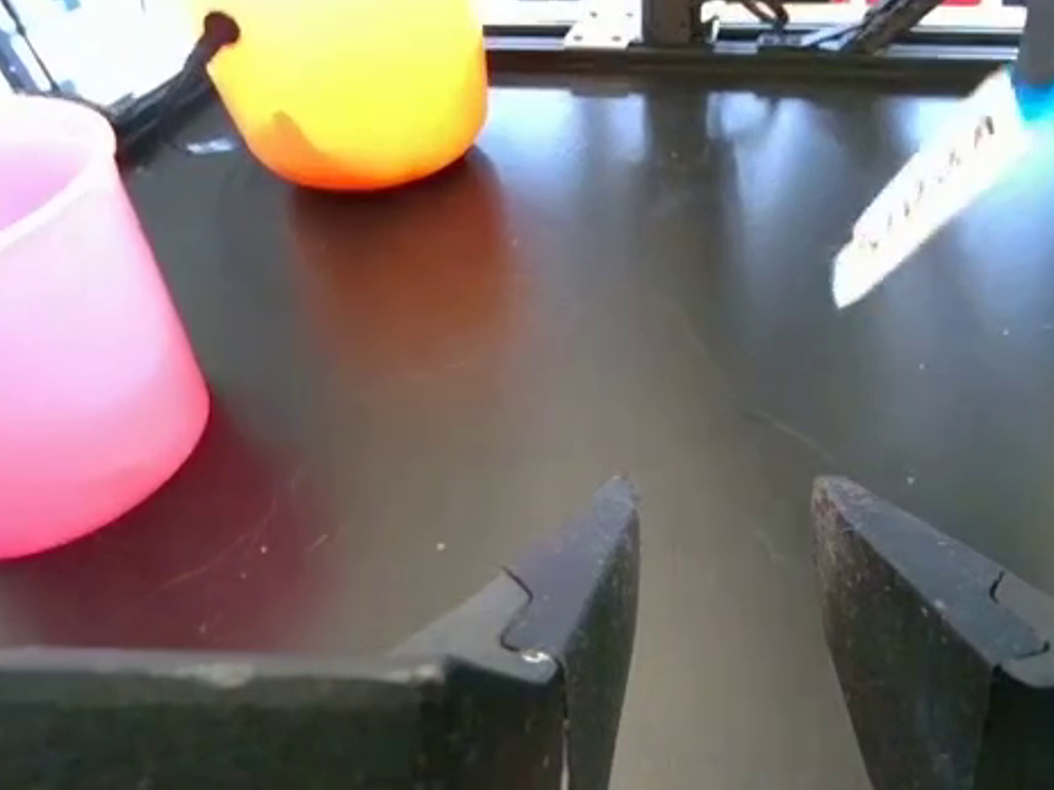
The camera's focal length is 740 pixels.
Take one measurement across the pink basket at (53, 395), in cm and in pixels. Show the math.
Physical span ≈ 16.2 cm
Edges: (54, 101), (54, 545)
Span in the image = 545 - 101 = 444 px
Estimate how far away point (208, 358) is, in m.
0.341
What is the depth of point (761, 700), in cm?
21.9
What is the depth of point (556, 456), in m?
0.290
